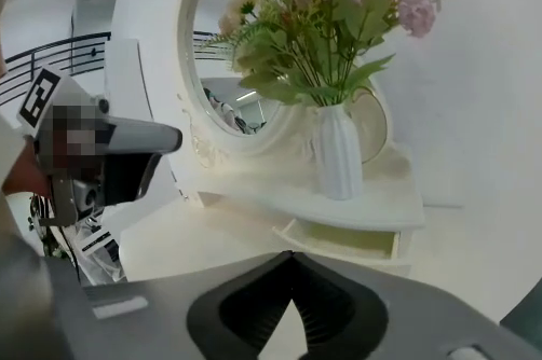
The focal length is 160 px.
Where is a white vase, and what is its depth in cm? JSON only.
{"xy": [339, 154], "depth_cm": 19.4}
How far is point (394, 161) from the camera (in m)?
0.243
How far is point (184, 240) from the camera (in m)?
0.344
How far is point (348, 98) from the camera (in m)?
0.186
